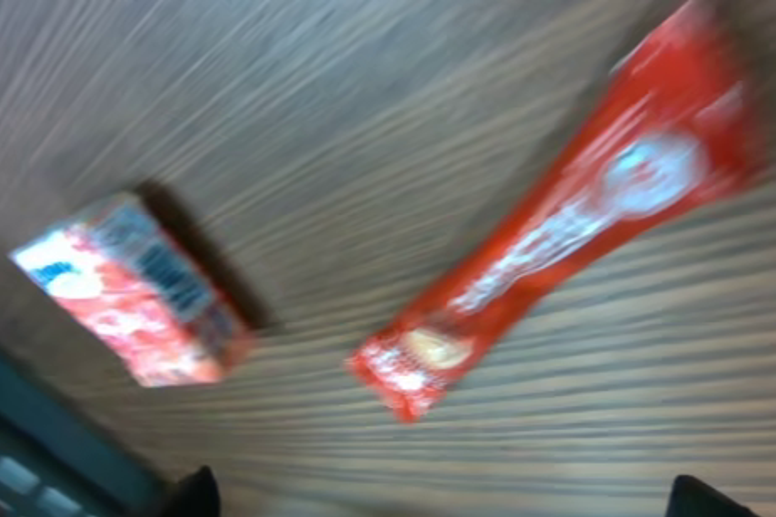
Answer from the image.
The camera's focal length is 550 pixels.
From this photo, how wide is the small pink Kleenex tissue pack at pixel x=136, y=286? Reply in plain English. The width of the small pink Kleenex tissue pack at pixel x=136, y=286 is 2.9 inches.
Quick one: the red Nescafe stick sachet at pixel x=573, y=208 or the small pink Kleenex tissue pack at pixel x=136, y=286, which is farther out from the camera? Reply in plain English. Between the red Nescafe stick sachet at pixel x=573, y=208 and the small pink Kleenex tissue pack at pixel x=136, y=286, the one that lies farther from the camera is the small pink Kleenex tissue pack.
